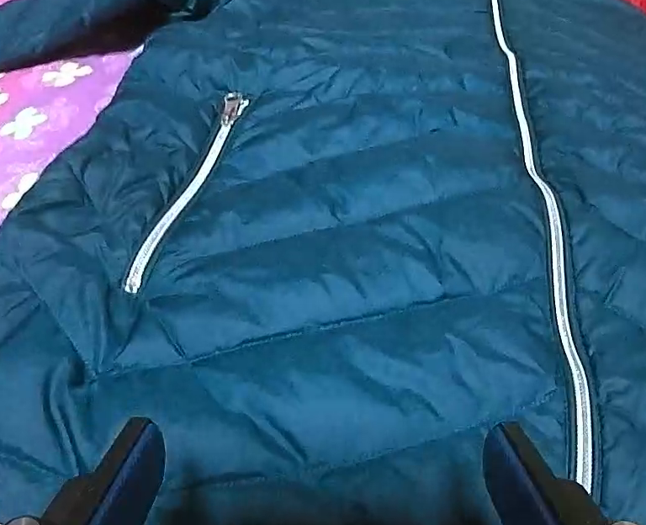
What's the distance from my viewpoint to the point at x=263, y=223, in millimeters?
224
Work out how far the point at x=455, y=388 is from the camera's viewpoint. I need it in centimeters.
16.8
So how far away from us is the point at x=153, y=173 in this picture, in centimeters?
24.4
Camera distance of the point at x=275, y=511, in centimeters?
14.1
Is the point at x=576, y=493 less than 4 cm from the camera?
No.
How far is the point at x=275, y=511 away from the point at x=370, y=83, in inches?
9.6
